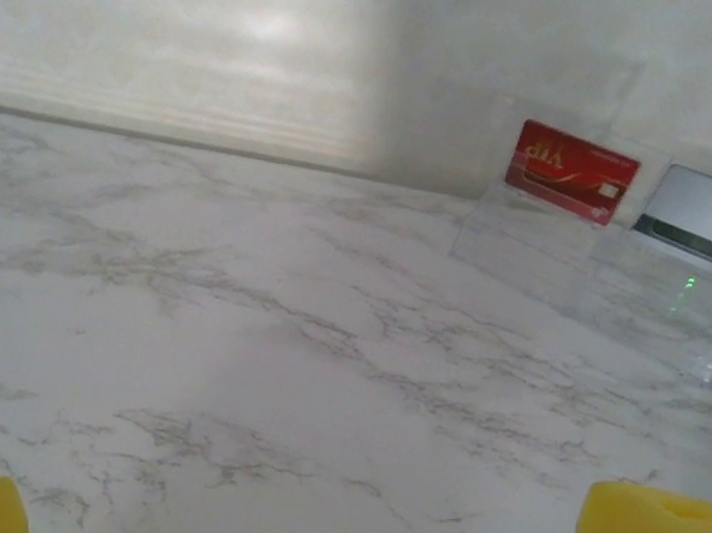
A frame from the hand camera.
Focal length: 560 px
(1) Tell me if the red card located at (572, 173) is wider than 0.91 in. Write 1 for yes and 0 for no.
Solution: 1
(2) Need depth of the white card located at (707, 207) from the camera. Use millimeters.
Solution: 373 mm
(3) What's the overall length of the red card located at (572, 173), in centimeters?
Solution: 8.5 cm
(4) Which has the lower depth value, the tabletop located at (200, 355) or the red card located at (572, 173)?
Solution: the tabletop
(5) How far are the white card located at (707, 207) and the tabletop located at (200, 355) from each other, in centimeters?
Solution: 35.3 cm
